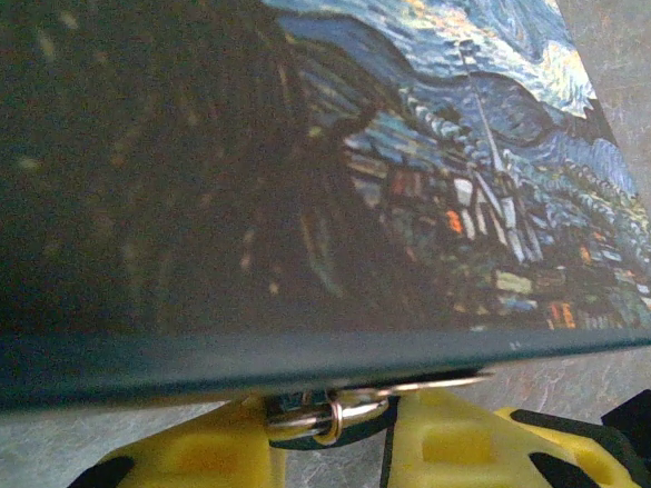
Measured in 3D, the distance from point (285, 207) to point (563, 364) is 337mm.
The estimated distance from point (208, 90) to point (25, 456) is 120mm.
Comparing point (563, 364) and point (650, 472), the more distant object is point (563, 364).
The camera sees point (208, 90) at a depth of 46mm.
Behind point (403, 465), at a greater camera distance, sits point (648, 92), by 369mm.
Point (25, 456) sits 115mm from the camera.
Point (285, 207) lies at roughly 46mm from the camera.
